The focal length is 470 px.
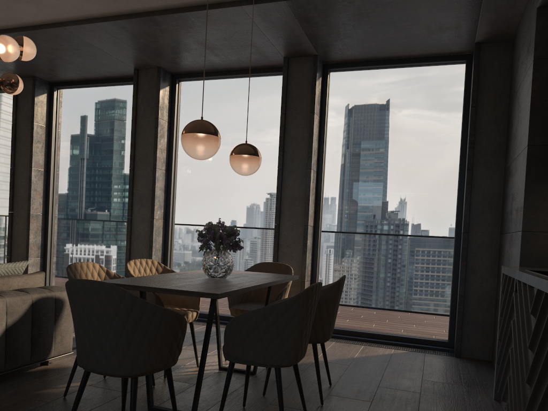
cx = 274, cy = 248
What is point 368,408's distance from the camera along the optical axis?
305 centimetres

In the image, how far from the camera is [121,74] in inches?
235

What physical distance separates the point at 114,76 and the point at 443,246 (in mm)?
4534

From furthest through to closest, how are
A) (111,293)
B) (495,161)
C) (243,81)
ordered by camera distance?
1. (243,81)
2. (495,161)
3. (111,293)

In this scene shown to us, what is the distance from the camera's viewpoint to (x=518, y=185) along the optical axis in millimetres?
3569

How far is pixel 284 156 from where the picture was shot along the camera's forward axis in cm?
514

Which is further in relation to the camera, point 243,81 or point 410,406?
point 243,81

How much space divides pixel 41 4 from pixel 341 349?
4246 mm

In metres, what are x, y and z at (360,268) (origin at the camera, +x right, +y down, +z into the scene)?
(0.95, 0.21, 5.15)

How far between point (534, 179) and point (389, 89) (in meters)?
2.20

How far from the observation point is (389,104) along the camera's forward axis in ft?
16.5

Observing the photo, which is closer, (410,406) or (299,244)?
(410,406)

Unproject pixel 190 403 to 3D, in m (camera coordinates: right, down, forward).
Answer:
(-0.52, 0.97, 2.97)

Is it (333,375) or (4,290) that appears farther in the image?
(333,375)

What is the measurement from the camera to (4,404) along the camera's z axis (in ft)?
9.15

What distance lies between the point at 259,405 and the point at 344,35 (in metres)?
3.45

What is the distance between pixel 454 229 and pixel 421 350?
1.28 meters

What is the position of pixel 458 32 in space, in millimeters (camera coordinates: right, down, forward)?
(1676, -1963, 4296)

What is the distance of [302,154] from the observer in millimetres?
5078

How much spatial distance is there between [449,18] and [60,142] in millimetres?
5080

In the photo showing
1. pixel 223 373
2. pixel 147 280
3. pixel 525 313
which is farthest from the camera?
pixel 223 373

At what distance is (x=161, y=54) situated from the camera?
5.21 metres

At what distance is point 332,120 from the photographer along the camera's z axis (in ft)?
17.2
